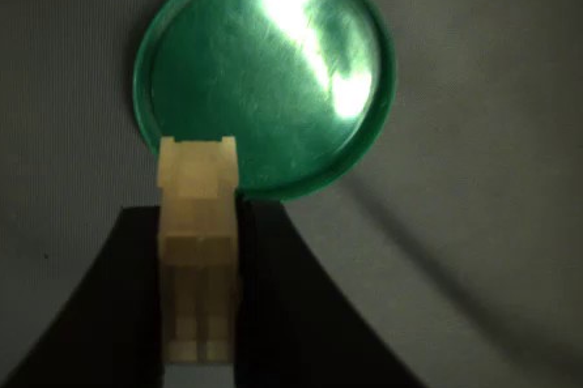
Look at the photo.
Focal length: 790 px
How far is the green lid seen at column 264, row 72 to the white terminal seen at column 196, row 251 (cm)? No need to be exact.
21 centimeters

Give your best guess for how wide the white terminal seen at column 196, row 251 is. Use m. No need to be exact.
0.01 meters

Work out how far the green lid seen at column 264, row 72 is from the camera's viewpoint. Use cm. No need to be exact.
30 centimeters

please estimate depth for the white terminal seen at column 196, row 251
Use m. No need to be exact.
0.10 meters

